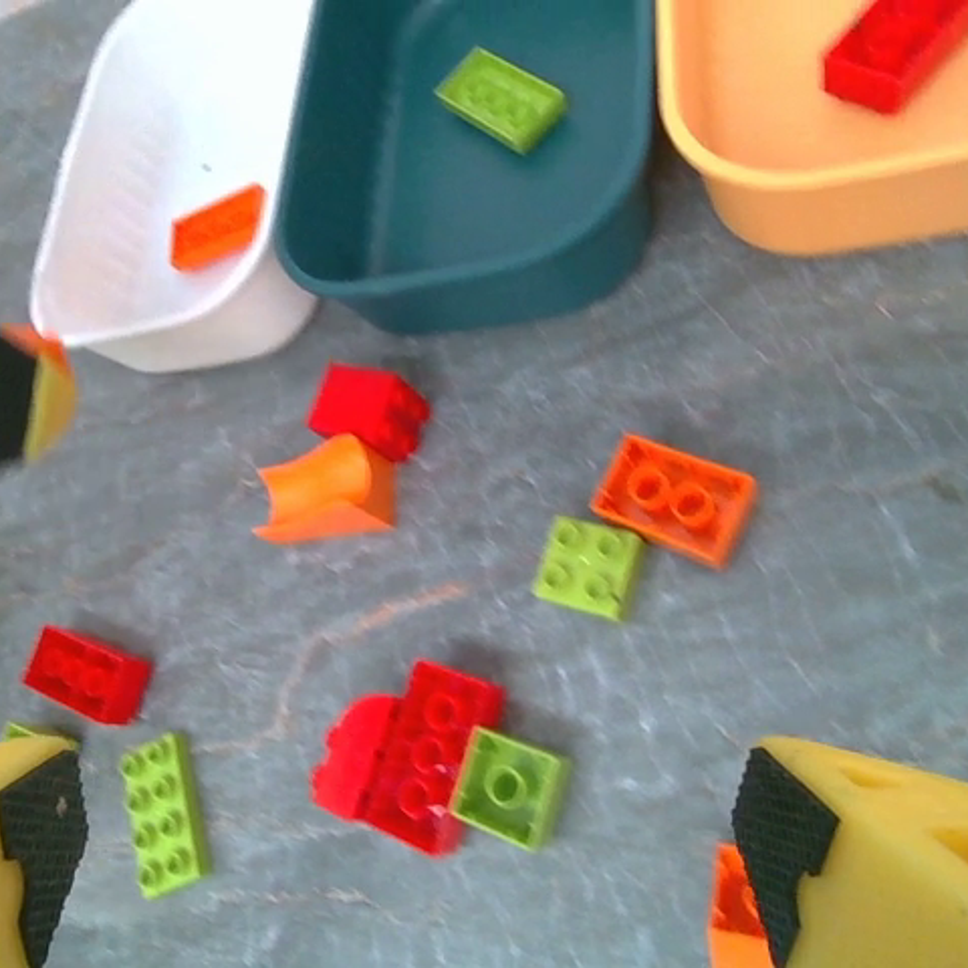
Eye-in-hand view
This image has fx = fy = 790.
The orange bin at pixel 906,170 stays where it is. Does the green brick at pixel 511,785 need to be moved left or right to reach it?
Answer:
right
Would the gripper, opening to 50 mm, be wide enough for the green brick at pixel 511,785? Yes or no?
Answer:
Yes.
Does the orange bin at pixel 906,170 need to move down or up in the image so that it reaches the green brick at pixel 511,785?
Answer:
down
